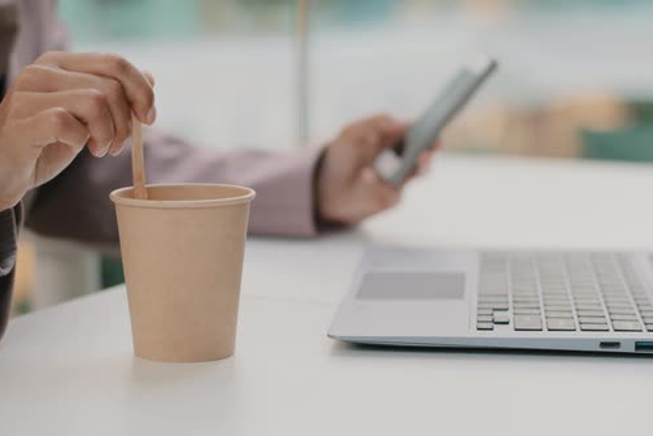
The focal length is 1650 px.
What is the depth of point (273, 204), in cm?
135.6
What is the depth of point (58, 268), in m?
1.59
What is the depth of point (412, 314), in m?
1.01
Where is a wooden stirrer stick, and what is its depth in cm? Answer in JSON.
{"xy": [138, 160], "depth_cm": 95.3}
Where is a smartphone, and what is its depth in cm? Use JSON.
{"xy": [434, 120], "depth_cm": 134.9}
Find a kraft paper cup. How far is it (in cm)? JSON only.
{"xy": [184, 268], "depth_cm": 92.7}
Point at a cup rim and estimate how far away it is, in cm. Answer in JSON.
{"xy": [182, 202], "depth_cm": 91.4}
